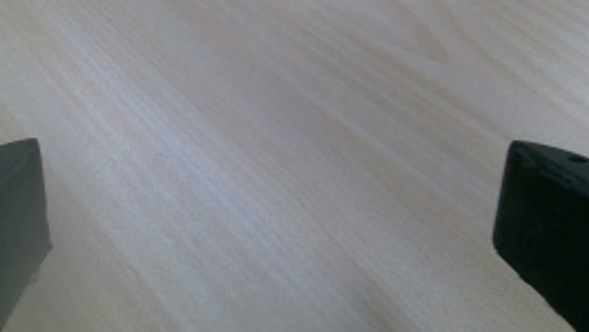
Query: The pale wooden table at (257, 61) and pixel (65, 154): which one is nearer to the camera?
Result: pixel (65, 154)
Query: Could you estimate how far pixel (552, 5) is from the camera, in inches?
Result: 8.0 in
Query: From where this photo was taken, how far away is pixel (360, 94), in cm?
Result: 17.2 cm
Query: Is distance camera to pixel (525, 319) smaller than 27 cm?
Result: yes
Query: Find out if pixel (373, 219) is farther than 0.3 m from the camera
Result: no
